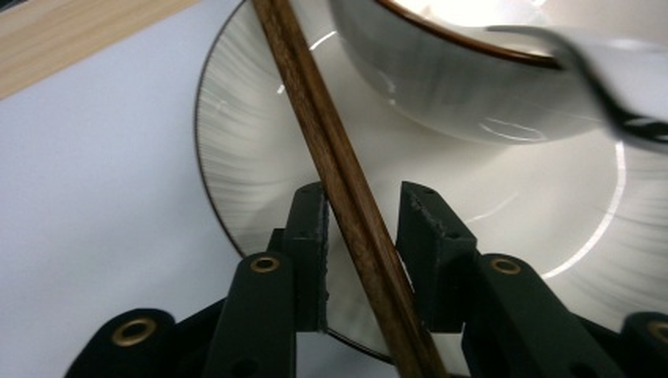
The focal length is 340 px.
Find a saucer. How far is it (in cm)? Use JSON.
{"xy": [560, 202], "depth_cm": 12.5}
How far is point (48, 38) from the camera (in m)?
0.198
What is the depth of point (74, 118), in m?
0.154
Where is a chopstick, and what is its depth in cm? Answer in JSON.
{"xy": [408, 342], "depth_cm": 7.9}
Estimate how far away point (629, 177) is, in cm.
12.3
